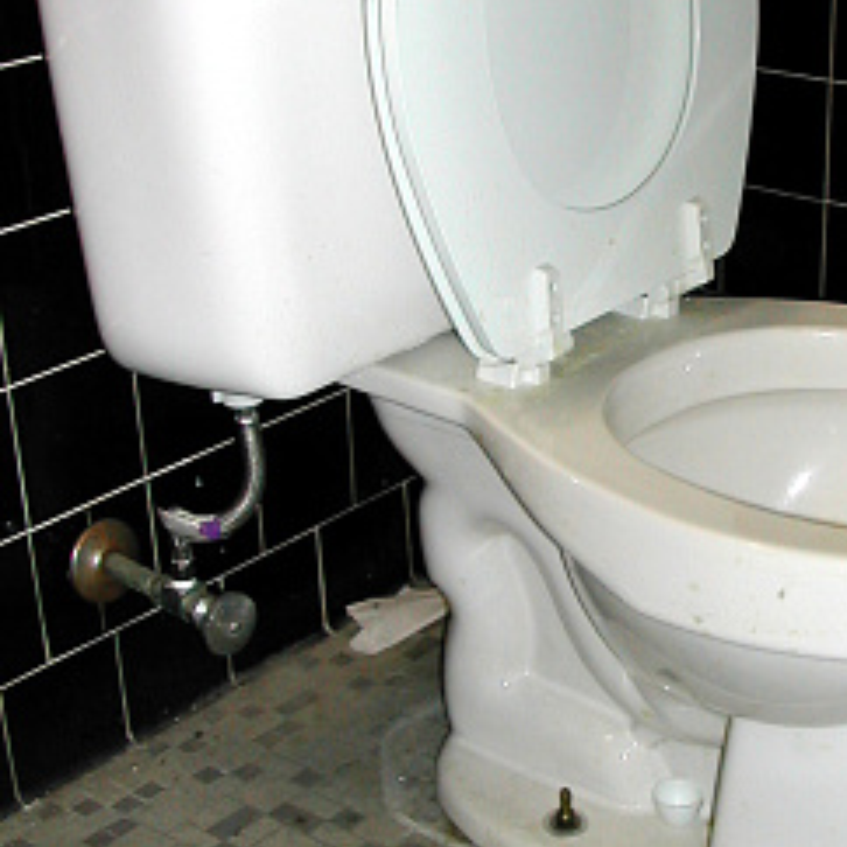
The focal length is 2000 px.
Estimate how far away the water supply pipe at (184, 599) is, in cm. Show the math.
Endpoints: (74, 542), (248, 645)
True size ~ 16.9 cm
Size in pixels = sqrt((248 - 74)**2 + (645 - 542)**2) = 202 px
Distance from the camera = focal length * true size / size in pixels = 2000 * 16.9 / 202 = 167.3 cm
